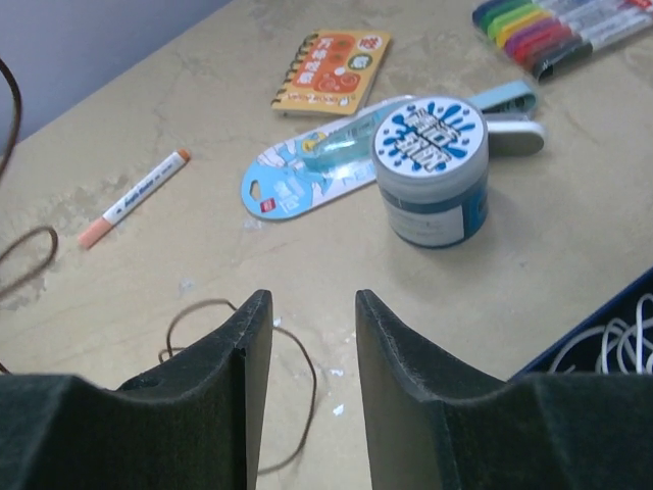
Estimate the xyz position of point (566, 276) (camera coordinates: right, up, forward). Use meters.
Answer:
(0.137, -0.018, 0.253)

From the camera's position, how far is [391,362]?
0.084 meters

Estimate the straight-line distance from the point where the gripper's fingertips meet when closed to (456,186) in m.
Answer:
0.123

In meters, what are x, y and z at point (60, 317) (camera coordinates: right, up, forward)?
(-0.217, -0.059, 0.353)

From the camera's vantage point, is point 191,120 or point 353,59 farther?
point 191,120

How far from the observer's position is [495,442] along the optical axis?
0.137 ft

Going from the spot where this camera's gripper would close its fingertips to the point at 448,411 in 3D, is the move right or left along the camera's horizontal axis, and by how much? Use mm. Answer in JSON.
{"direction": "right", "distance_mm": 17}

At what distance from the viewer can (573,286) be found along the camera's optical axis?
0.818 ft

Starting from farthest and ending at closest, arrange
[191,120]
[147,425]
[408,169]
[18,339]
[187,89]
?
[187,89] > [191,120] > [18,339] > [408,169] > [147,425]

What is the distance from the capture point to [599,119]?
30.0 cm

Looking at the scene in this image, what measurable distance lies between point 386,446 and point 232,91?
16.49 inches

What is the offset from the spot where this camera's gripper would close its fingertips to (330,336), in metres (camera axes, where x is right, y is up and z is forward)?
(0.007, -0.039, 0.127)

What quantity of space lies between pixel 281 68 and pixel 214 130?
0.090m

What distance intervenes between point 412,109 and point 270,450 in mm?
212

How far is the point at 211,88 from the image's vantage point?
45.4 cm

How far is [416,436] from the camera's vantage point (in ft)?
0.192

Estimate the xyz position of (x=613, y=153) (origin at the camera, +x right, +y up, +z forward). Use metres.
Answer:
(0.183, 0.058, 0.284)

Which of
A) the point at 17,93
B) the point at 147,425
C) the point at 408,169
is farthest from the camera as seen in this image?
the point at 17,93

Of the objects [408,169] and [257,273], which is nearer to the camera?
[408,169]

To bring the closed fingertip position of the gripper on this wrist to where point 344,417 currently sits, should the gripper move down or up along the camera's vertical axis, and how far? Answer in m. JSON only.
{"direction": "down", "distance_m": 0.080}

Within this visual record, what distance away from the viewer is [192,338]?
305 mm

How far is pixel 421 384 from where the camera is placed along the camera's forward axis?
7.0 cm

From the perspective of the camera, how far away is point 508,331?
247 mm

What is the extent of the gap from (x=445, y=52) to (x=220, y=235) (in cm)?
24.3

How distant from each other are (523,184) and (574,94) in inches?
3.39

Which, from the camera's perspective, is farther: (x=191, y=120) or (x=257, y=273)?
(x=191, y=120)

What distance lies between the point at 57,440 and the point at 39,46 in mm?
627
